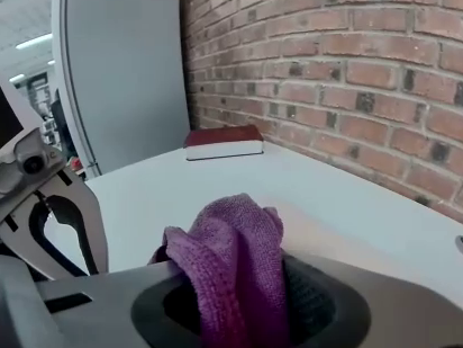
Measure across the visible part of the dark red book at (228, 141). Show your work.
Real size ≈ 21.7 cm
Edges: (184, 146), (261, 138)
Size in the image = √((261 - 184)² + (146 - 138)²) = 77 px
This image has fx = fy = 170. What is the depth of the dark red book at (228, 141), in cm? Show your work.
Distance = focal length × real size / size in the image = 170 × 21.7 / 77 = 47.9 cm
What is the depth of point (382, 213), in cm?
26.6
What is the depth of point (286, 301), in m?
0.081
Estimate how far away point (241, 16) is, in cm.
47.1
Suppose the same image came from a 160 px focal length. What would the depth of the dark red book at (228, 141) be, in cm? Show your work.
Distance = focal length × real size / size in the image = 160 × 21.7 / 77 = 45.1 cm
